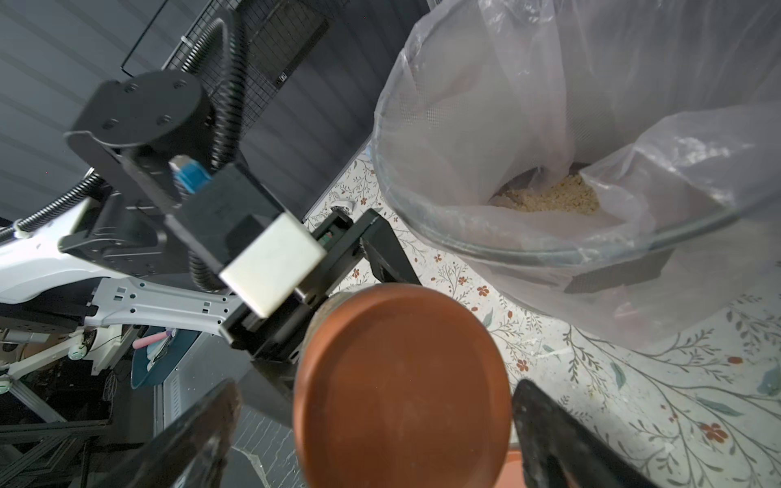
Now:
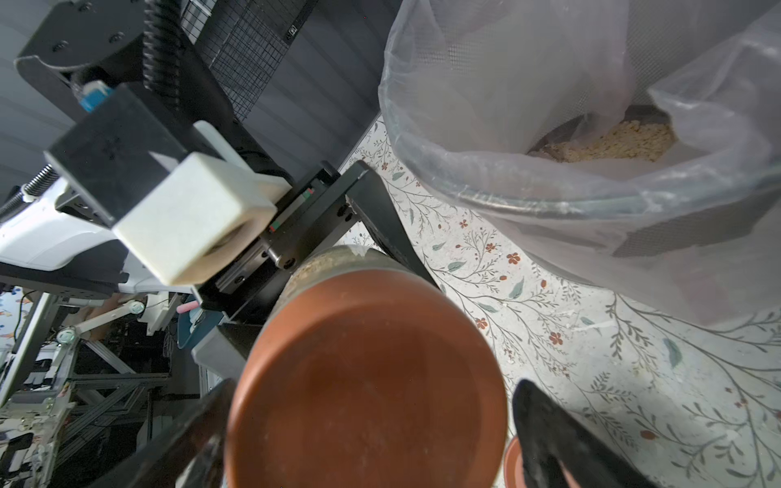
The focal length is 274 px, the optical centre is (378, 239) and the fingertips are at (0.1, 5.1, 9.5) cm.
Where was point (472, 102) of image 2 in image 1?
[447, 157]
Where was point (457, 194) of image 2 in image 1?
[441, 241]
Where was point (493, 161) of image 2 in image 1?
[470, 216]
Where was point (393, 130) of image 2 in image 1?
[384, 182]
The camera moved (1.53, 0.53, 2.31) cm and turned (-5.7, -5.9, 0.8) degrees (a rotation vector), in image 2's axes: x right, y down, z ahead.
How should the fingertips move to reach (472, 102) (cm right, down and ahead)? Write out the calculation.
Same point in image 1: (447, 157)
Lens distortion: small, but non-square pixels can throw off triangulation
Estimated depth ≈ 26.9 cm
Right of the camera ≈ 9.2 cm
Down from the camera ≈ -12.6 cm
Offset = (right, down, depth) − fingertips = (9.2, -12.6, 26.9) − (0.1, 5.1, 9.5) = (9.1, -17.7, 17.4) cm
Between the fingers? no
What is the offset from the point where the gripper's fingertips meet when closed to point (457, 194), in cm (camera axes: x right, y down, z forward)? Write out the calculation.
Same point in image 1: (441, 241)
Lens distortion: small, but non-square pixels can throw off triangulation
Estimated depth ≈ 14.1 cm
Right of the camera = (x − centre x) × depth / focal length = (457 − 378) × 14.1 / 274 = 4.1 cm
Down from the camera = (y − centre y) × depth / focal length = (194 − 239) × 14.1 / 274 = -2.3 cm
Offset = (right, down, depth) − fingertips = (4.1, -2.3, 14.1) − (0.1, 5.1, 9.5) = (4.0, -7.4, 4.6) cm
Between the fingers? no
